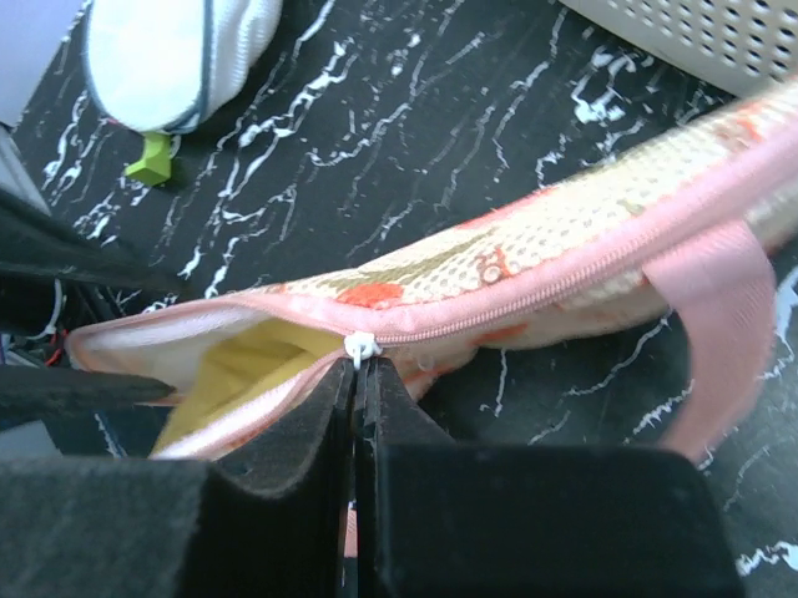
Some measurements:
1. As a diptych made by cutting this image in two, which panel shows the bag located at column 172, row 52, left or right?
Left.
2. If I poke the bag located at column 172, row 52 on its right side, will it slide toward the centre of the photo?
No.
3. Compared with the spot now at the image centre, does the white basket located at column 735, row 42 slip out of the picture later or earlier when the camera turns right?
Later.
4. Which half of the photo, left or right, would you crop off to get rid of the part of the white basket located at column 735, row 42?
Right.
